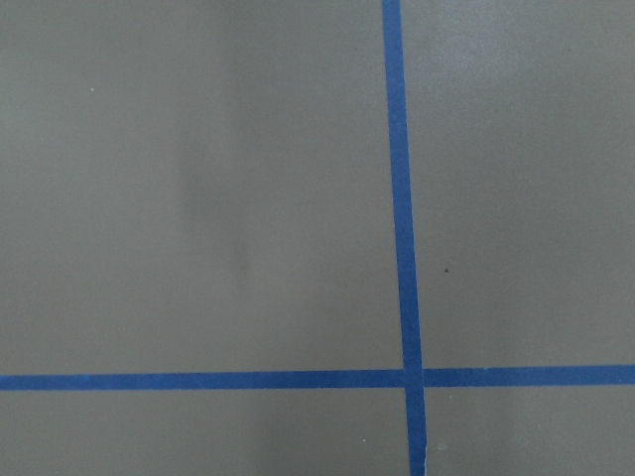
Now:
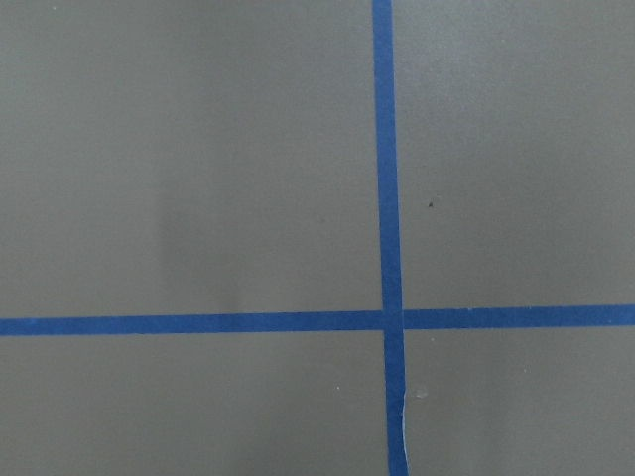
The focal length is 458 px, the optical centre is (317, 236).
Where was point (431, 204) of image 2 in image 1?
[446, 270]
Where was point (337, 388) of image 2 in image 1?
[364, 440]
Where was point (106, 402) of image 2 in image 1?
[154, 450]
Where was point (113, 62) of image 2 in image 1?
[148, 140]
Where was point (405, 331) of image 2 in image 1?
[425, 389]
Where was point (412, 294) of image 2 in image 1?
[431, 354]
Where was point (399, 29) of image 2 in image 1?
[412, 105]
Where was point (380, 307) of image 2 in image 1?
[402, 366]
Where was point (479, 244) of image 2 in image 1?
[493, 307]
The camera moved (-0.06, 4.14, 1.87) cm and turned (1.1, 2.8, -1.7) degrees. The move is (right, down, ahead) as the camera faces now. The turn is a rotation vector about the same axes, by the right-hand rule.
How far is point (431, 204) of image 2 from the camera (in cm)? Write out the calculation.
Same point in image 1: (446, 270)
Lens distortion: small
With the camera's turn undone = (446, 270) rotated by (-1.1, -2.8, 1.7) degrees = (421, 282)
Shift in y = 282 − 204 = 78 px
Pixels from centre = 282 − 236 = 46 px
Depth = (focal length × move down − pixels from centre × move ahead) / shift = (458 × 4.14 − 46 × 1.87) / 78 = (1896.12 − 86.02) / 78 = 1810.1 / 78 = 23.2 cm
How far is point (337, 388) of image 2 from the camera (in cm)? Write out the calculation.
Same point in image 1: (364, 440)
Lens distortion: small
With the camera's turn undone = (364, 440) rotated by (-1.1, -2.8, 1.7) degrees = (336, 451)
Shift in y = 451 − 388 = 63 px
Pixels from centre = 451 − 236 = 215 px
Depth = (focal length × move down − pixels from centre × move ahead) / shift = (458 × 4.14 − 215 × 1.87) / 63 = (1896.12 − 402.05) / 63 = 1494.07 / 63 = 23.7 cm
